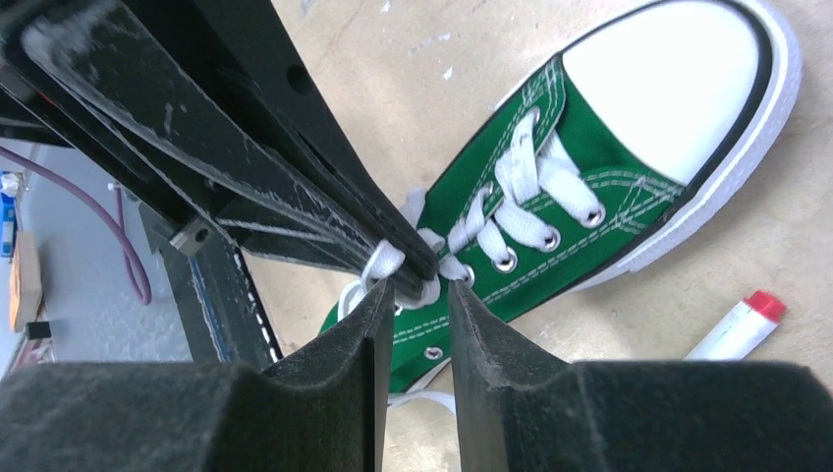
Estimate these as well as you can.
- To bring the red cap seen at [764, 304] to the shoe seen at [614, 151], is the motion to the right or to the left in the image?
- left
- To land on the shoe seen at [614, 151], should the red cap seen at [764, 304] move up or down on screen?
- up
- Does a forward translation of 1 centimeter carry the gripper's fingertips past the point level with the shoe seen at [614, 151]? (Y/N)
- N
